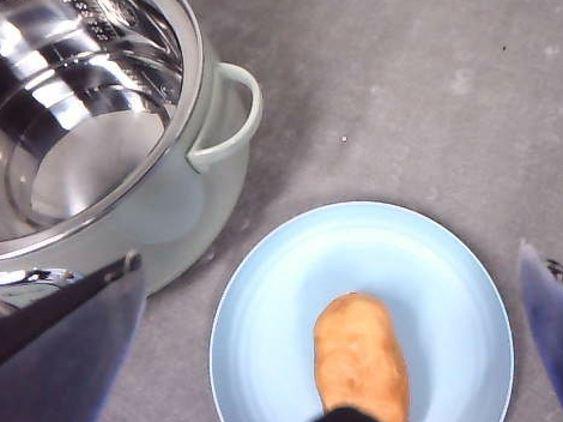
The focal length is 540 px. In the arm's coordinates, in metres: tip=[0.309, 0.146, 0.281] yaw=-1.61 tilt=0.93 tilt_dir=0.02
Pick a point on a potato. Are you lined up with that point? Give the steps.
Potato: at (359, 363)
Going straight down, the gripper lands at: (358, 404)
Gap right in the picture ~ 0.001 m
Gap up in the picture ~ 0.022 m
Picture right, in the arm's axes = (cos(yaw), sin(yaw)) = (cos(-1.61), sin(-1.61)) = (-0.039, -0.999)
Picture up, in the arm's axes = (-sin(yaw), cos(yaw)) = (0.999, -0.039)
Move = gap right * picture right + gap up * picture up = 0.001 * (-0.039, -0.999) + 0.022 * (0.999, -0.039) = (0.022, -0.002) m
New position = tip + move = (0.309, 0.146) + (0.022, -0.002) = (0.331, 0.144) m
Length of the move = sqrt(0.022**2 + (-0.002)**2) = 0.022 m
Lined up (within 0.02 m)? 0.022 >= 0.02, so no
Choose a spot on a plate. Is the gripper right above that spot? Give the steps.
Plate: at (447, 287)
Going straight down, the gripper lands at: (358, 404)
Gap right in the picture ~ 0.064 m
Gap up in the picture ~ 0.083 m
Picture right, in the arm's axes = (cos(yaw), sin(yaw)) = (cos(-1.61), sin(-1.61)) = (-0.039, -0.999)
Picture up, in the arm's axes = (-sin(yaw), cos(yaw)) = (0.999, -0.039)
Move = gap right * picture right + gap up * picture up = 0.064 * (-0.039, -0.999) + 0.083 * (0.999, -0.039) = (0.080, -0.067) m
New position = tip + move = (0.309, 0.146) + (0.080, -0.067) = (0.389, 0.079) m
Length of the move = sqrt(0.080**2 + (-0.067)**2) = 0.104 m
Lined up (within 0.02 m)? 0.104 >= 0.02, so no
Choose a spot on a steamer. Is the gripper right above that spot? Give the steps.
Steamer: at (65, 107)
Going straight down, the gripper lands at: (358, 404)
Gap right in the picture ~ -0.245 m
Gap up in the picture ~ 0.235 m
Picture right, in the arm's axes = (cos(yaw), sin(yaw)) = (cos(-1.61), sin(-1.61)) = (-0.039, -0.999)
Picture up, in the arm's axes = (-sin(yaw), cos(yaw)) = (0.999, -0.039)
Move = gap right * picture right + gap up * picture up = -0.245 * (-0.039, -0.999) + 0.235 * (0.999, -0.039) = (0.244, 0.236) m
New position = tip + move = (0.309, 0.146) + (0.244, 0.236) = (0.553, 0.382) m
Length of the move = sqrt(0.244**2 + 0.236**2) = 0.339 m
Lined up (within 0.02 m)? 0.339 >= 0.02, so no
